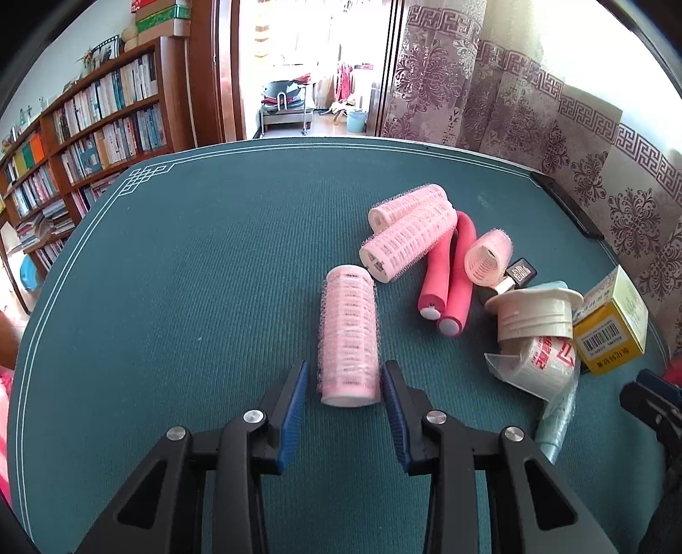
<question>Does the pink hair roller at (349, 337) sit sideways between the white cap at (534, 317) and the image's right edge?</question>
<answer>No.</answer>
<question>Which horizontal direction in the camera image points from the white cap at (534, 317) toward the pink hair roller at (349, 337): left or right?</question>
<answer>Left.</answer>
